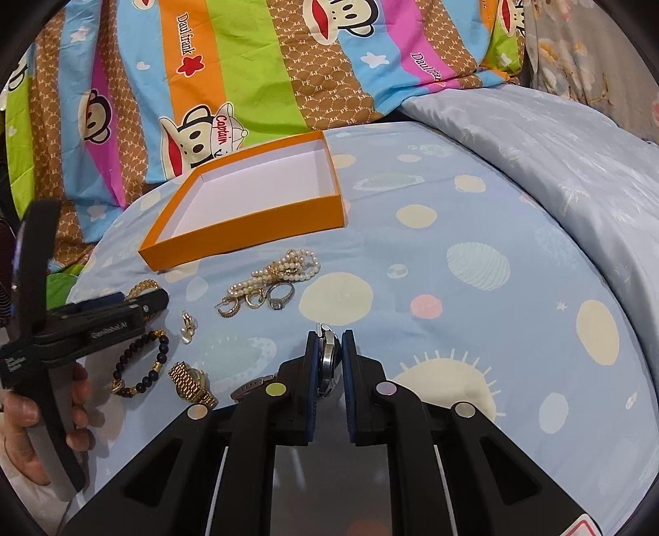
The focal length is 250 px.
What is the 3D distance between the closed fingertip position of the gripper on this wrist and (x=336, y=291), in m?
0.049

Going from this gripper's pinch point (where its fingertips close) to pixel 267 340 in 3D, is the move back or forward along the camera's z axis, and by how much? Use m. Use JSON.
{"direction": "forward", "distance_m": 0.025}

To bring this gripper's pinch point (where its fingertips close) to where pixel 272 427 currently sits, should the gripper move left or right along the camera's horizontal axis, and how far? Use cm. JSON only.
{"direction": "left", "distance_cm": 1.8}

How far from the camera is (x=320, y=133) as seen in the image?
1.070 feet

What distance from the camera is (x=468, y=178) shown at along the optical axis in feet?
0.774

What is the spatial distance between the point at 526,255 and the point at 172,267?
32.2 cm

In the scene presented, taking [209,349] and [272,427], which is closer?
[272,427]

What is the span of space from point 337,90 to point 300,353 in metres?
0.540

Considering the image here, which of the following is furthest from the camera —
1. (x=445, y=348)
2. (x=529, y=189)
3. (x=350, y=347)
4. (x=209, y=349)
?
(x=529, y=189)

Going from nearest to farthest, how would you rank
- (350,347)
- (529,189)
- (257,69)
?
(350,347) → (529,189) → (257,69)

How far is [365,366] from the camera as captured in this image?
91mm

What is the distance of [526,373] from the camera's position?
105 mm

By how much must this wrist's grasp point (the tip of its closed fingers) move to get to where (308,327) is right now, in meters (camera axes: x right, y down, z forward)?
(-0.015, -0.006, 0.026)

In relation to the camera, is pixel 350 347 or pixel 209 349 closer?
pixel 350 347

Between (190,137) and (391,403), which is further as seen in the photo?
(190,137)

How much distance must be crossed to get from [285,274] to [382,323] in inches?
3.00

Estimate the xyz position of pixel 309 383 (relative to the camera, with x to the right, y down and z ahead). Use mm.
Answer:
(-7, 36, 81)

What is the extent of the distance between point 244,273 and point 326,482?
6.27 inches

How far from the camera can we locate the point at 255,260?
20.3cm

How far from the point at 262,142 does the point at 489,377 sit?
544 millimetres

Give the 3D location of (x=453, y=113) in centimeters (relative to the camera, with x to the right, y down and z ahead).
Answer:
(19.5, -26.1, 31.0)

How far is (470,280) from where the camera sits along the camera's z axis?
154 mm

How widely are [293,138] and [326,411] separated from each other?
34.8 centimetres

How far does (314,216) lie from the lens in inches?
7.97

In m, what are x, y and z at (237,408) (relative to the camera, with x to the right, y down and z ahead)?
(-0.028, 0.039, 0.065)

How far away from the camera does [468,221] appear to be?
0.627 ft

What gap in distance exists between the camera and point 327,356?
0.112 m
